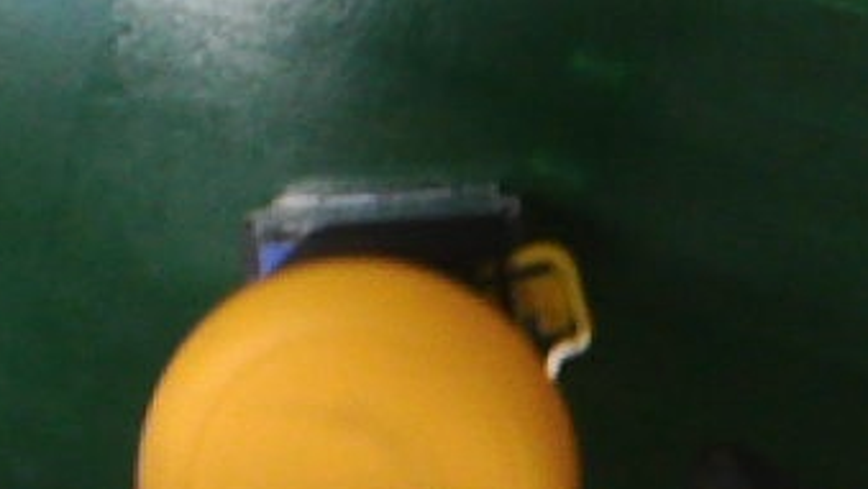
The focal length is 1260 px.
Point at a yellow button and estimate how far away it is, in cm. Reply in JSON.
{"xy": [359, 451], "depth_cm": 10.6}
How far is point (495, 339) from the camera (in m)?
0.113
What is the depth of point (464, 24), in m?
0.174
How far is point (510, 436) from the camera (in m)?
0.108
